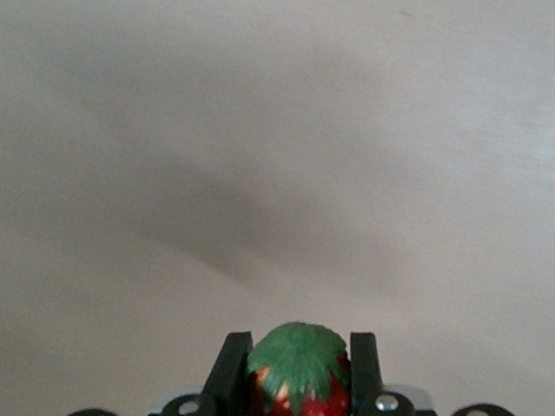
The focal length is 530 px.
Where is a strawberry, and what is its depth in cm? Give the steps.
Location: (297, 367)
Opposite edges: (251, 388), (349, 384)
Span in pixels = sqrt((349 - 251)**2 + (388 - 384)**2) = 98 px
True span ~ 2.5 cm
Depth = focal length * true span / span in pixels = 530 * 2.5 / 98 = 13.5 cm
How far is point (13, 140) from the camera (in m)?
0.252
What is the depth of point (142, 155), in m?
0.247
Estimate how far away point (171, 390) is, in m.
0.260
